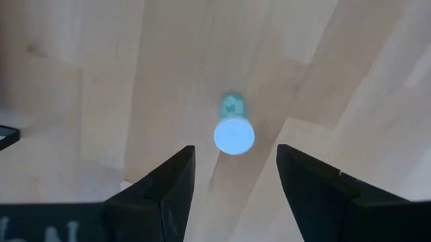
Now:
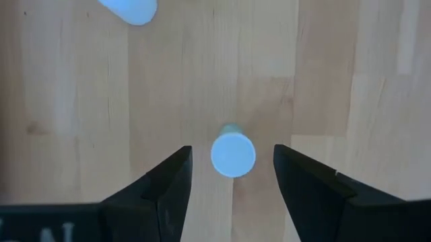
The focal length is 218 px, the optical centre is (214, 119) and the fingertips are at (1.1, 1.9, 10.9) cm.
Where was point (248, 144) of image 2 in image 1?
[249, 130]
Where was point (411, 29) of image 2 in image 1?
out of view
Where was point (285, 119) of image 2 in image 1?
[287, 101]
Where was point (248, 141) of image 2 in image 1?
[249, 127]
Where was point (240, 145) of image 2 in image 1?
[242, 131]
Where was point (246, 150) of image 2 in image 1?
[246, 135]
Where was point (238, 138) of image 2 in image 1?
[240, 124]
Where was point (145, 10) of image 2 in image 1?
out of view
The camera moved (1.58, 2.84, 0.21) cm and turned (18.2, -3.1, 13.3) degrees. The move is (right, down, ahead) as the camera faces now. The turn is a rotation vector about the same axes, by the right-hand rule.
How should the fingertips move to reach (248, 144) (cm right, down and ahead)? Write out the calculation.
In image 1: (249, 130)
Lens distortion: small
With the camera's turn undone = (249, 130) rotated by (-18.2, 3.1, -13.3) degrees = (274, 192)
Parallax in y = 192 - 144 = 48 px
Pixels from centre = 192 - 119 = 73 px
Depth = (focal length × move down - pixels from centre × move ahead) / parallax = (218 × 2.84 - 73 × 0.21) / 48 = (619.12 - 15.33) / 48 = 603.79 / 48 = 12.6 cm
Right of the camera = (x - centre x) × depth / focal length = (248 - 214) × 12.6 / 218 = 2.0 cm
Down from the camera = (y - centre y) × depth / focal length = (144 - 119) × 12.6 / 218 = 1.4 cm
Offset = (right, down, depth) - fingertips = (2.0, 1.4, 12.6) - (1.1, 1.9, 10.9) = (0.9, -0.5, 1.7) cm
If I closed now, would that point be between the fingertips? no
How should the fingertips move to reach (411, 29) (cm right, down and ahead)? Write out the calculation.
In image 1: out of view, so can't triangulate
Depth ≈ 17.2 cm
Right of the camera ≈ 15.8 cm
Down from the camera ≈ -7.2 cm
Offset = (right, down, depth) - fingertips = (15.8, -7.2, 17.2) - (1.1, 1.9, 10.9) = (14.7, -9.1, 6.3) cm
If I closed now, would that point be between the fingertips? no
